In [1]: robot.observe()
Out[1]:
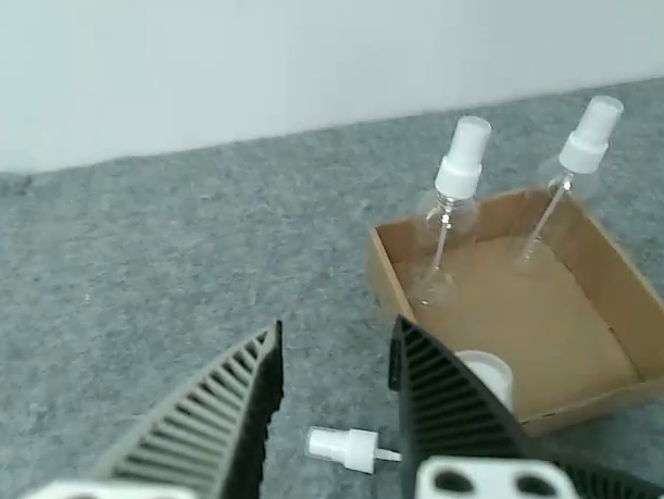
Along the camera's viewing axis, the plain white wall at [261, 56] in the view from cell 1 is 39.6 cm out.
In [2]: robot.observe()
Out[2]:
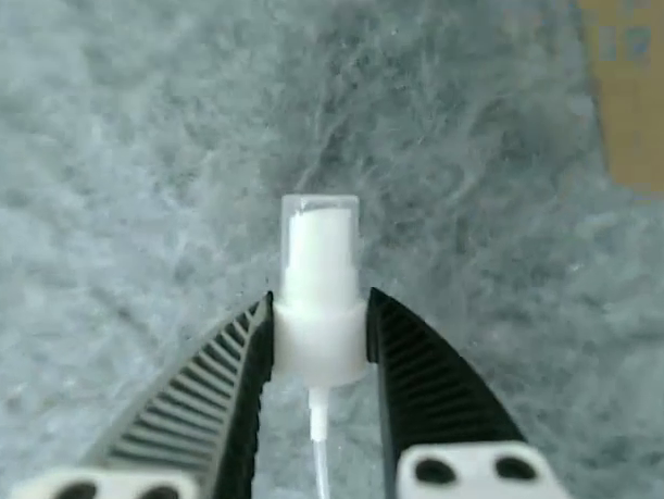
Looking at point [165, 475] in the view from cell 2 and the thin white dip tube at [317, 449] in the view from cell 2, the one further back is the thin white dip tube at [317, 449] in the view from cell 2.
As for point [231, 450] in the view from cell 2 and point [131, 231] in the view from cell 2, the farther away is point [131, 231] in the view from cell 2.
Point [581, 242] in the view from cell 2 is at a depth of 14.2 cm.
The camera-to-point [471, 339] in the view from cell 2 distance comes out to 15.0 cm.
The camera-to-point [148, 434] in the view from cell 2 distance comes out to 8.4 cm.
